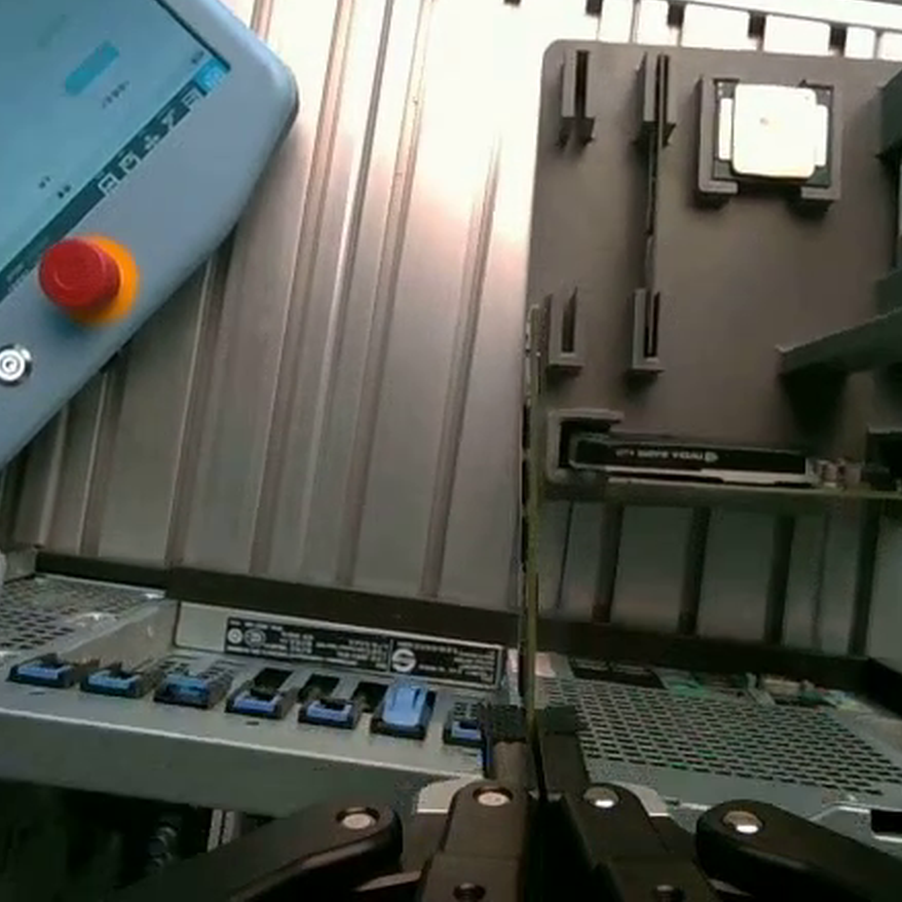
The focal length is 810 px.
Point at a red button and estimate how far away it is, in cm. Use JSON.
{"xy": [79, 276], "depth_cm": 32.1}
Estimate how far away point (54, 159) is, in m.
0.348
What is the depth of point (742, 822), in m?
0.099
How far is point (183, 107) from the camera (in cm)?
34.7
